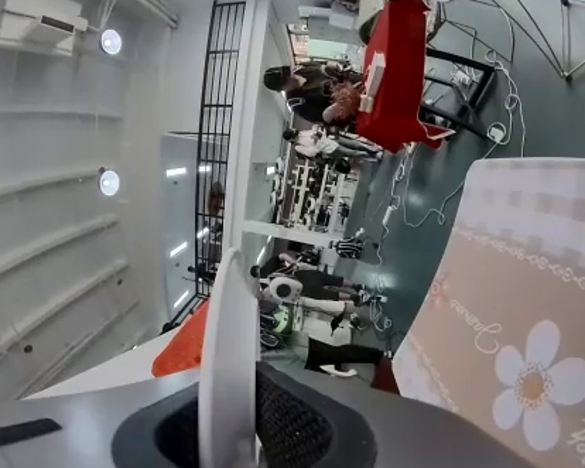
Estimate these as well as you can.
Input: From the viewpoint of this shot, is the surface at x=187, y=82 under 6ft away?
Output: nope
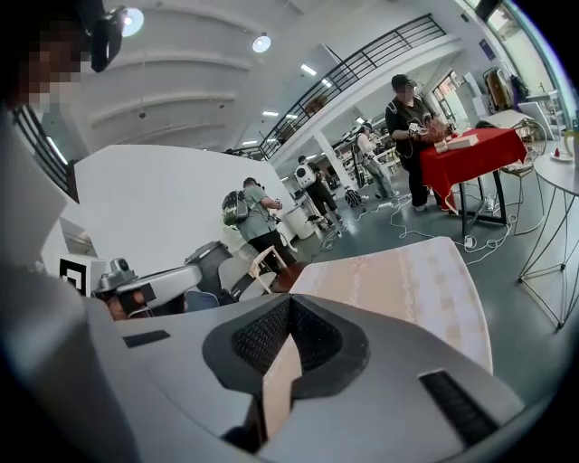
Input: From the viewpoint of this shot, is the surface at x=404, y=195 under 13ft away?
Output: yep
